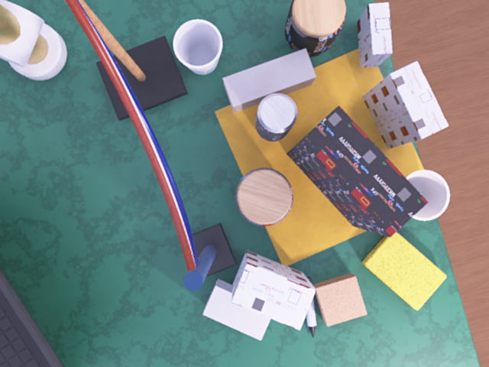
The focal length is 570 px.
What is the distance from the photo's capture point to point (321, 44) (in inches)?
31.90

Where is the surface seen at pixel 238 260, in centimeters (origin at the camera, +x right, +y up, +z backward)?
(-0.9, -11.9, -87.8)

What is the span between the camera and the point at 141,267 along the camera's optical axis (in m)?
0.88

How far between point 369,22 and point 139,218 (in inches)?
17.65

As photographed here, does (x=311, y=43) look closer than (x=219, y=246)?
Yes

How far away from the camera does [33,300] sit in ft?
2.88

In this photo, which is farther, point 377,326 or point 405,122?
point 377,326

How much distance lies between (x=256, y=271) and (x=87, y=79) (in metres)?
0.41

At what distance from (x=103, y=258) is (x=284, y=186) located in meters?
0.32

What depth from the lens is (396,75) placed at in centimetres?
71.4

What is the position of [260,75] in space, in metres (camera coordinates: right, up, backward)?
(0.023, 0.156, -0.819)

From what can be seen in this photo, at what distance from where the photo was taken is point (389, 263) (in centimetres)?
84.9

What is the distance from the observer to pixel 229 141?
2.890ft

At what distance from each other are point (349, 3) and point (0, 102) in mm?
566

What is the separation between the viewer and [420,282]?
849mm

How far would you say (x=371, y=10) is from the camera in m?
0.80

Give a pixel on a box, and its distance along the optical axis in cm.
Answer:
(374, 35), 79.8 cm

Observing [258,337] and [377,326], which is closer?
[258,337]
